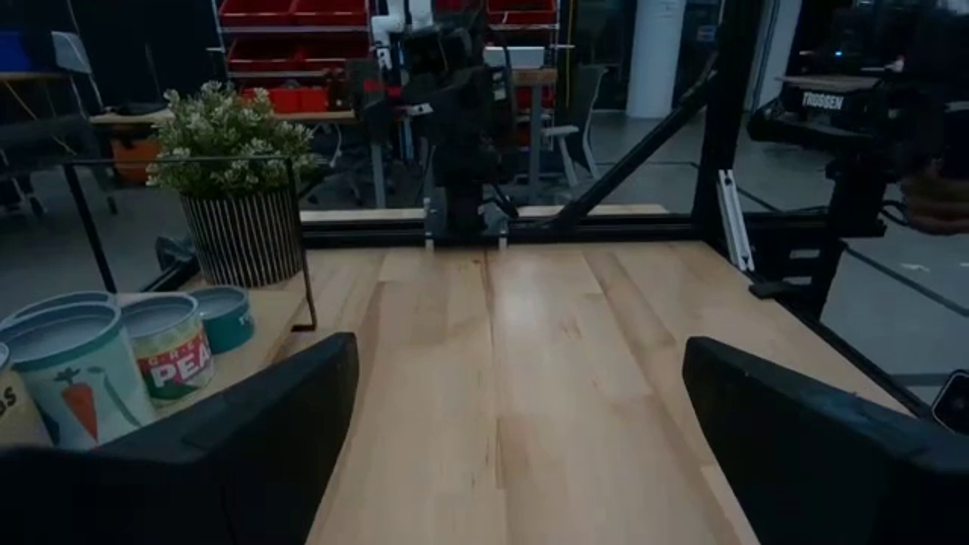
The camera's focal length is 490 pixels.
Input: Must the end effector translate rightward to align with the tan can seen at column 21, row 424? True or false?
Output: false
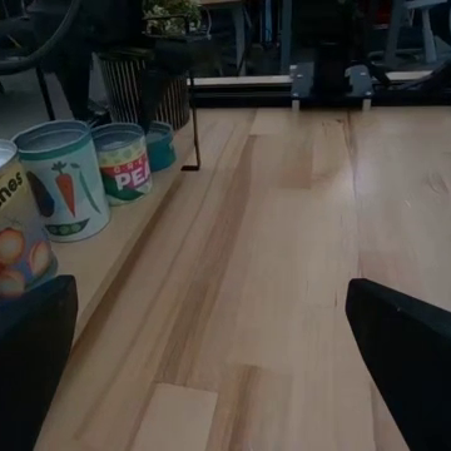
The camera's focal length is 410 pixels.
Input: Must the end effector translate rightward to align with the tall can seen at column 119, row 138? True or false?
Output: false
